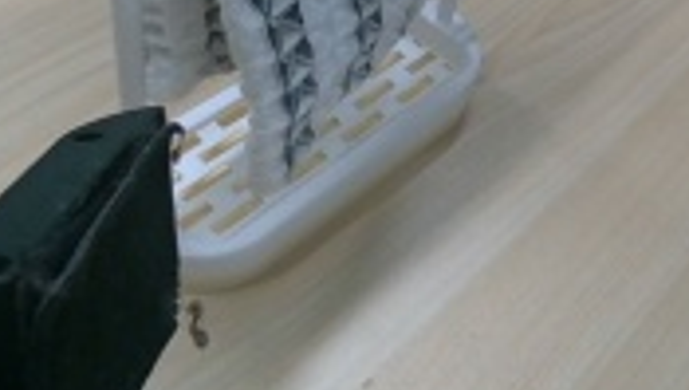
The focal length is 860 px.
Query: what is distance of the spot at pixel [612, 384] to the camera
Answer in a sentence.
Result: In camera coordinates, the spot at pixel [612, 384] has a depth of 300 millimetres.
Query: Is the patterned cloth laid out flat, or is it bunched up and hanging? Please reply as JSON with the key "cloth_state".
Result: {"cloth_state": "bunched up and hanging"}
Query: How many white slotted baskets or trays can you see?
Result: One
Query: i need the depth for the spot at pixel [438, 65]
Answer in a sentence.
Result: In camera coordinates, the spot at pixel [438, 65] has a depth of 364 millimetres.
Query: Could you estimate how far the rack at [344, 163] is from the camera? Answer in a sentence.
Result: The distance from the camera to the rack at [344, 163] comes out to 313 millimetres.
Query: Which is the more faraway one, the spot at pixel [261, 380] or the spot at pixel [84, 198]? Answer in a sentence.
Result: Given the spot at pixel [261, 380] and the spot at pixel [84, 198], the farther one from the lens is the spot at pixel [261, 380].
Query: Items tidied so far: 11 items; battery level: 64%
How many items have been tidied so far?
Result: 11 items
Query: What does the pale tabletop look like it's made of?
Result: Wood or wood-look laminate
